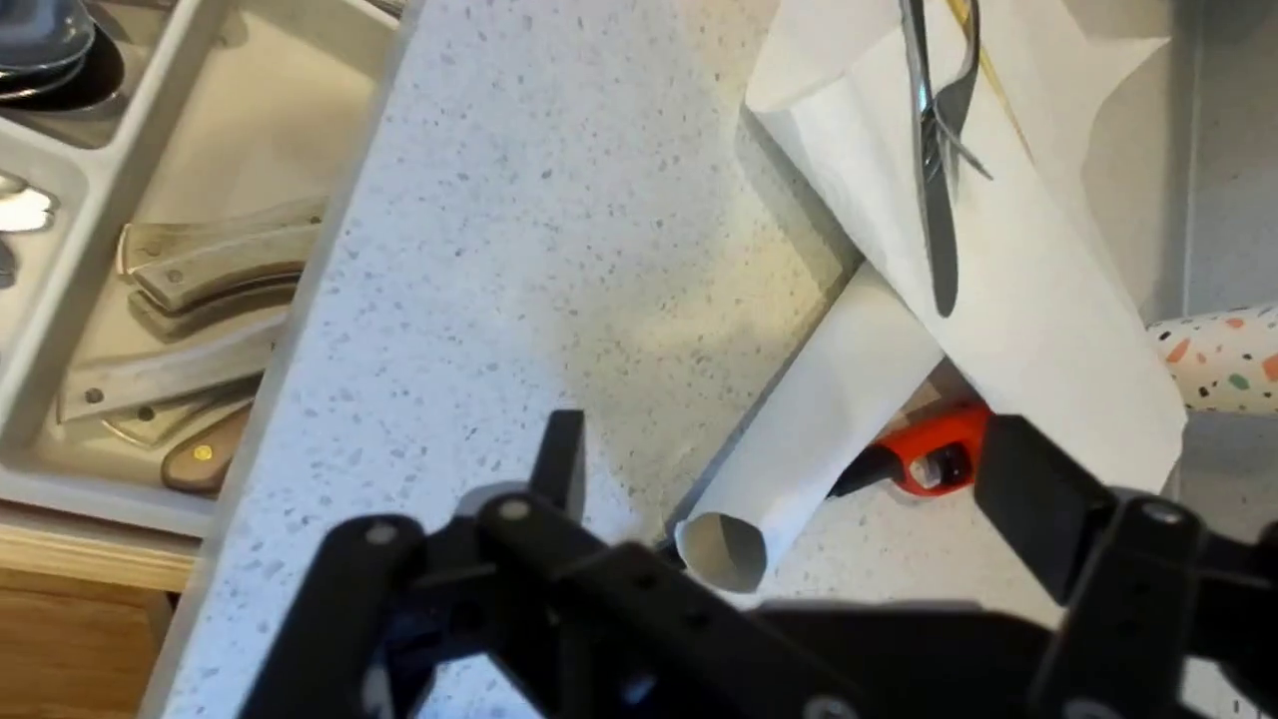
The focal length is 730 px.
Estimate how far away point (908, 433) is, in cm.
35.2
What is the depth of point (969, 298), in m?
0.351
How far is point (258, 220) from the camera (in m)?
0.332
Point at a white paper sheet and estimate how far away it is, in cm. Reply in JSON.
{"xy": [1048, 290], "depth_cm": 38.1}
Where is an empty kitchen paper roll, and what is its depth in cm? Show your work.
Position in the image: (829, 398)
Edge pixels: (762, 406), (843, 469)
Size in the image = √((843 - 762)² + (469 - 406)²) = 103 px
Physical size ≈ 3.9 cm
Depth = focal length · physical size / size in the image = 730 · 3.9 / 103 = 27.6 cm
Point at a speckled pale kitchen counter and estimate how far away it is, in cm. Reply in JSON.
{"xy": [480, 221], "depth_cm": 24.2}
